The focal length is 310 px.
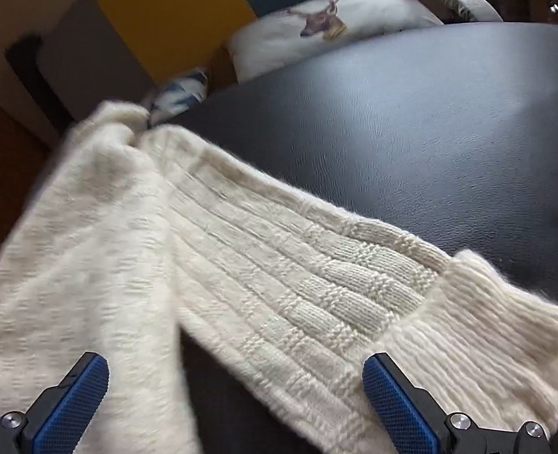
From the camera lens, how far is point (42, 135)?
1.237 m

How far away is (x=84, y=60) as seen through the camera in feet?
2.653

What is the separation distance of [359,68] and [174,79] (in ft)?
2.149

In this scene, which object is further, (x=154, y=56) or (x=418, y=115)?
(x=154, y=56)

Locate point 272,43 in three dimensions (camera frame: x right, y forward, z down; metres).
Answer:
(0.000, 0.654, -0.447)

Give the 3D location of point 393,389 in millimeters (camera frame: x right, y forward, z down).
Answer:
(42, 89, 54)

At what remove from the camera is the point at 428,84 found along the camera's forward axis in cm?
28.2

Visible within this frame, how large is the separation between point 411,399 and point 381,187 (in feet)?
0.591

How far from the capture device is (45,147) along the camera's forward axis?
4.148 feet

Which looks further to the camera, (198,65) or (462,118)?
(198,65)

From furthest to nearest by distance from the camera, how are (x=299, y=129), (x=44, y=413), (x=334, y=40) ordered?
(x=334, y=40)
(x=299, y=129)
(x=44, y=413)

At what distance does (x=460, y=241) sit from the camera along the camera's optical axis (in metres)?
0.186

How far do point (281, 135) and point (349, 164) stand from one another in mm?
93

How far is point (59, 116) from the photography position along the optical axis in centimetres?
99.1

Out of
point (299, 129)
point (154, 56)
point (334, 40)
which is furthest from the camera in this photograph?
point (154, 56)

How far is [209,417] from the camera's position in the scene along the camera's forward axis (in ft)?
0.566

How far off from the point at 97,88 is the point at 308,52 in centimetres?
77.5

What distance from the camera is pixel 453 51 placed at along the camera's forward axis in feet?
0.983

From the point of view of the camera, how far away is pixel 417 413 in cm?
7.3

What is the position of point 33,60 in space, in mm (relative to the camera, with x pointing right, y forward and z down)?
(-921, 792, -713)

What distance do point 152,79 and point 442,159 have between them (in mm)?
963

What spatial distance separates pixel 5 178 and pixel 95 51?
769 millimetres

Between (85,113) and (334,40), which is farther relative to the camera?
(85,113)
